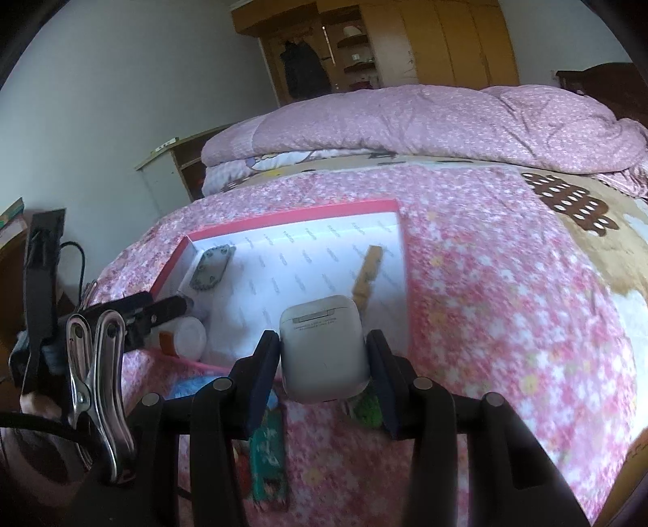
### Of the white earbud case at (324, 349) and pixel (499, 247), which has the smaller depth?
In this photo, of the white earbud case at (324, 349) and pixel (499, 247), the one closer to the camera is the white earbud case at (324, 349).

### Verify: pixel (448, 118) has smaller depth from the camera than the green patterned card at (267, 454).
No

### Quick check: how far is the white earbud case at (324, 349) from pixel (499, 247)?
The actual distance between the white earbud case at (324, 349) and pixel (499, 247) is close to 206mm.

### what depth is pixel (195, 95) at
Pixel (195, 95) has a depth from the camera of 1592mm.

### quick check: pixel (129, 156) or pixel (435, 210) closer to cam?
Looking at pixel (129, 156) and pixel (435, 210), the camera sits closer to pixel (435, 210).

